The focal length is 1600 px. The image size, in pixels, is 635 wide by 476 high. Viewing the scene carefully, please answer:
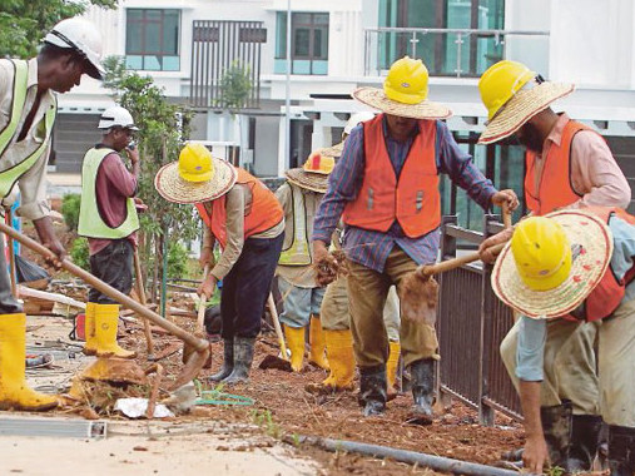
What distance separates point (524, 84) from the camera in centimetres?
754

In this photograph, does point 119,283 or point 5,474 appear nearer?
point 5,474

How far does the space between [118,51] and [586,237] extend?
50.1 m

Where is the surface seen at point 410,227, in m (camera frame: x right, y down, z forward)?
(0.49, -0.06, 8.55)

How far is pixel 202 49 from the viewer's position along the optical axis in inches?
2212

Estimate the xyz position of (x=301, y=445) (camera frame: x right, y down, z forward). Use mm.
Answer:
(-72, 913, 7050)

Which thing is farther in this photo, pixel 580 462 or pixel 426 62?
pixel 426 62

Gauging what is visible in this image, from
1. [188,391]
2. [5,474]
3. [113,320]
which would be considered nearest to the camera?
[5,474]

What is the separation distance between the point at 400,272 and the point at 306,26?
48284 millimetres

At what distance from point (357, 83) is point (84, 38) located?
24010 millimetres

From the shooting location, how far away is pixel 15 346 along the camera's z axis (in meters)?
8.05

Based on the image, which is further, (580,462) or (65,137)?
(65,137)

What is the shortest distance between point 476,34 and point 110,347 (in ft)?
62.7

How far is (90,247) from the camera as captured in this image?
1129cm

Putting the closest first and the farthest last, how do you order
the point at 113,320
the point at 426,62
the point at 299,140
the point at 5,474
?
the point at 5,474, the point at 113,320, the point at 426,62, the point at 299,140

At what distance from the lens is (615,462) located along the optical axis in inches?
264

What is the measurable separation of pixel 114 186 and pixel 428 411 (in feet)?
11.7

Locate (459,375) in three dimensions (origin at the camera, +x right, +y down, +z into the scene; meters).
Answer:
(0.85, 0.82, 9.61)

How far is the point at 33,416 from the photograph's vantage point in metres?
7.79

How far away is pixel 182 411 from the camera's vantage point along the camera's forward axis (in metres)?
8.02

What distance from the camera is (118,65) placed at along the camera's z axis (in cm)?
4768

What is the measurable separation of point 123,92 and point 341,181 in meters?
8.82

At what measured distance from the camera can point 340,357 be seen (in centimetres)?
1003
